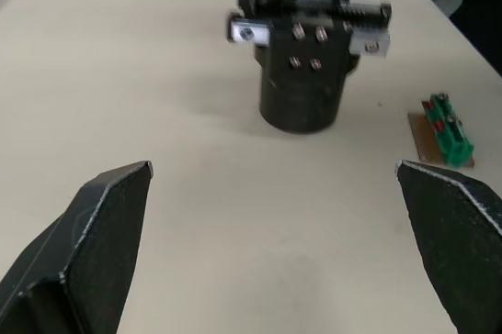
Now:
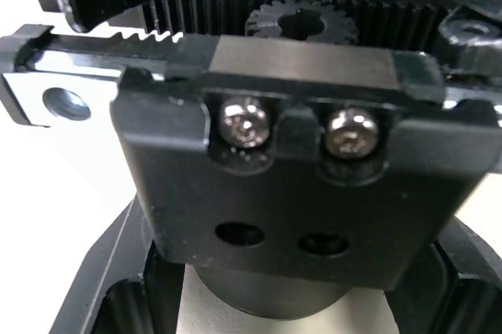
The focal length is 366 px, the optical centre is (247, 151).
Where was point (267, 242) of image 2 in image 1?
[300, 72]
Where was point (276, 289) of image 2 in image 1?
[300, 109]
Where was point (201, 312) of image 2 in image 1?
[267, 133]
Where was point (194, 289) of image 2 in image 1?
[263, 126]
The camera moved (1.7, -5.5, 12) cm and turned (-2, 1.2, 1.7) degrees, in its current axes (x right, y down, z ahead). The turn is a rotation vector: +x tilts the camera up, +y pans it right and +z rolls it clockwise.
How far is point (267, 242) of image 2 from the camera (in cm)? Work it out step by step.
Same point in image 1: (300, 72)
Lens distortion: small
Without the rotation = (300, 72) rotated by (2, -1.2, -1.7) degrees = (290, 57)
Parallax in y = 57 − 242 = -185 px
Pixels from centre = 57 − 151 = -94 px
Depth = (focal length × move down − pixels from centre × move ahead) / parallax = (366 × (-5.5) − (-94) × 12) / (-185) = (-2013 − (-1128)) / (-185) = -885 / (-185) = 4.8 cm
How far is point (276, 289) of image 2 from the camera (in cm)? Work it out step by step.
Same point in image 1: (300, 109)
Lens distortion: small
Without the rotation = (300, 109) rotated by (2, -1.2, -1.7) degrees = (291, 95)
Parallax in y = 95 − 289 = -194 px
Pixels from centre = 95 − 151 = -56 px
Depth = (focal length × move down − pixels from centre × move ahead) / parallax = (366 × (-5.5) − (-56) × 12) / (-194) = (-2013 − (-672)) / (-194) = -1341 / (-194) = 6.9 cm
